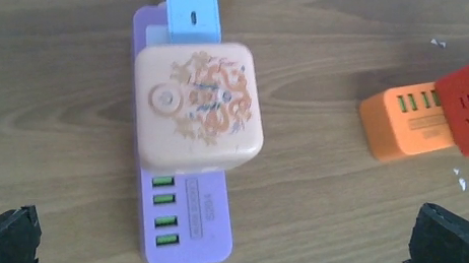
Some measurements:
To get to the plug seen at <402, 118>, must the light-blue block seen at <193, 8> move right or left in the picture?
Right.

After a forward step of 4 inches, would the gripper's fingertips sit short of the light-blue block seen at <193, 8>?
Yes.

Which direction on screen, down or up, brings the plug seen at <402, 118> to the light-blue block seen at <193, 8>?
Up.

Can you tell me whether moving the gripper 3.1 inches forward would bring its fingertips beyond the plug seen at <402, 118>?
No.

